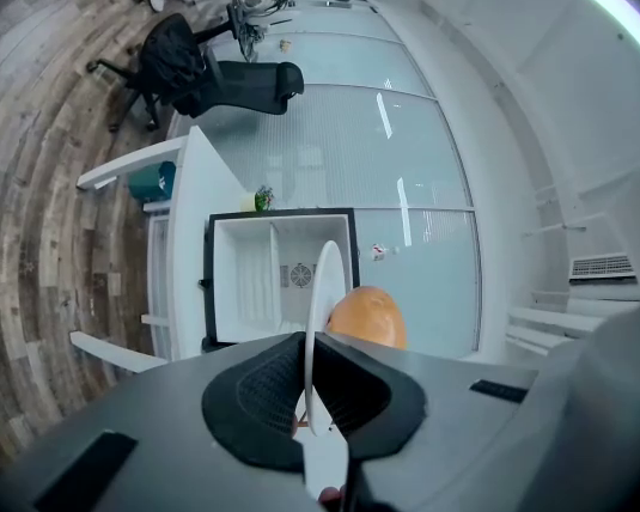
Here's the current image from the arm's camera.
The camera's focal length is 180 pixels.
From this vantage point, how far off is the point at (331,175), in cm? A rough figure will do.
The point at (331,175) sits about 104 cm away.
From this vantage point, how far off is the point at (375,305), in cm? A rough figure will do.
The point at (375,305) sits about 13 cm away.
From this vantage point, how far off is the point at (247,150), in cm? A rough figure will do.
The point at (247,150) sits about 100 cm away.
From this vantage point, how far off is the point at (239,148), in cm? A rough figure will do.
The point at (239,148) sits about 100 cm away.
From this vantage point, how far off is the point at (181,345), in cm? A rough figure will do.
The point at (181,345) sits about 37 cm away.
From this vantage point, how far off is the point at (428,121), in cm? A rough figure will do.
The point at (428,121) sits about 112 cm away.
